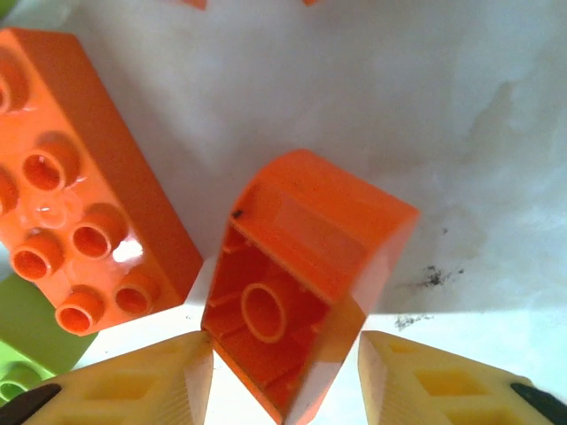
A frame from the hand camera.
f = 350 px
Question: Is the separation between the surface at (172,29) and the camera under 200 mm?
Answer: yes

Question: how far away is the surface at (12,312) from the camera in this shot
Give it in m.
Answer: 0.097

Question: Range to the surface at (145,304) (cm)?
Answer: 8.3

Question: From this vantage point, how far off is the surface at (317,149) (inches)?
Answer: 3.3

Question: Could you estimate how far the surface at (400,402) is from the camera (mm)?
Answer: 63

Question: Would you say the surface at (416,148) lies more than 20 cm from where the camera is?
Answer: no

